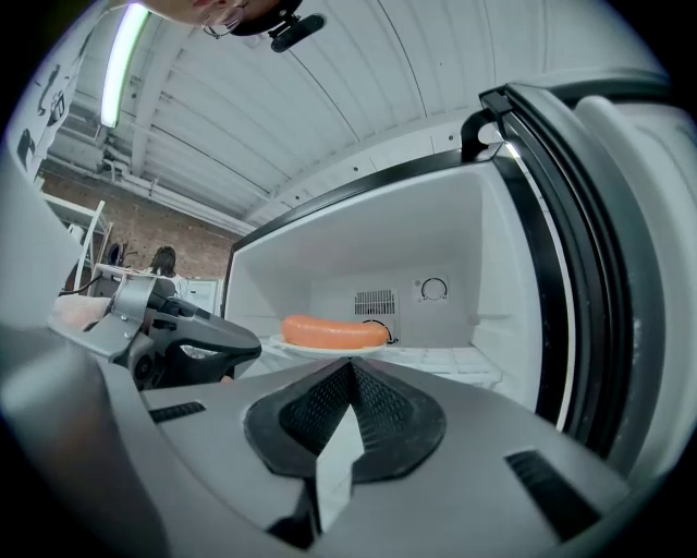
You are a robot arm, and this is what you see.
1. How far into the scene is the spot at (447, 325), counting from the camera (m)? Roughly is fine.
0.26 metres.
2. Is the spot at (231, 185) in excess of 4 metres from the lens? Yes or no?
No.
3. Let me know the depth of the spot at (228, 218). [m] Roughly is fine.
2.15 metres.
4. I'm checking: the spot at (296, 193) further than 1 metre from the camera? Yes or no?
Yes.
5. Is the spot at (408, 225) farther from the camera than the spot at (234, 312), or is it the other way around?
The spot at (234, 312).
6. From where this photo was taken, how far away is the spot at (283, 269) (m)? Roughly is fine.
0.32 metres.
